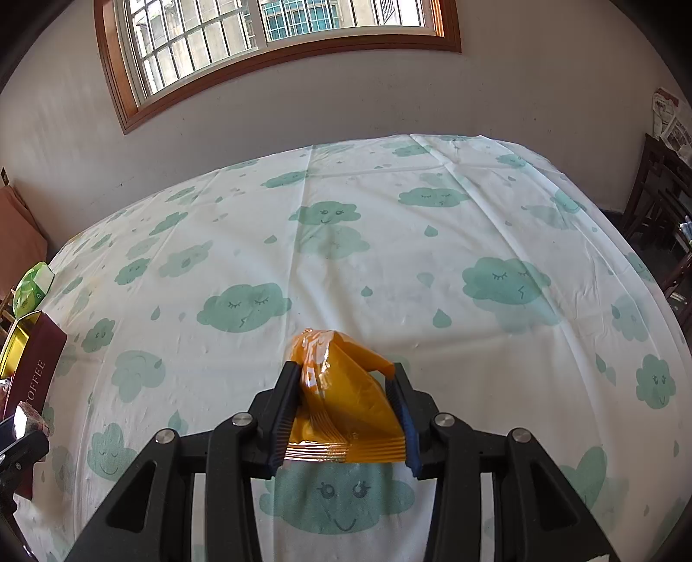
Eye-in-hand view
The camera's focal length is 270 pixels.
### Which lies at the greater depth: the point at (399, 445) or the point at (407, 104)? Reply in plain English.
Between the point at (407, 104) and the point at (399, 445), the one that lies farther from the camera is the point at (407, 104).

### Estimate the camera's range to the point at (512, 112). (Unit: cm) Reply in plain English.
The image puts the point at (512, 112) at a depth of 76.6 cm.

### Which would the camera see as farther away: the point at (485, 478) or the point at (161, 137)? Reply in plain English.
Of the point at (485, 478) and the point at (161, 137), the more distant from the viewpoint is the point at (161, 137).

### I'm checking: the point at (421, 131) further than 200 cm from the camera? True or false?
False.

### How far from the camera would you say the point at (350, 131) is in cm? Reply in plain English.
Looking through the camera, the point at (350, 131) is about 91.6 cm away.

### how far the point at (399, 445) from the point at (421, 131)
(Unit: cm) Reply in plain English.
distance from the point at (399, 445) to the point at (421, 131) is roughly 114.4 cm

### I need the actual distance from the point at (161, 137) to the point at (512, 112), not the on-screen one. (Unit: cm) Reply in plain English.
The Euclidean distance from the point at (161, 137) to the point at (512, 112) measures 159.9 cm.

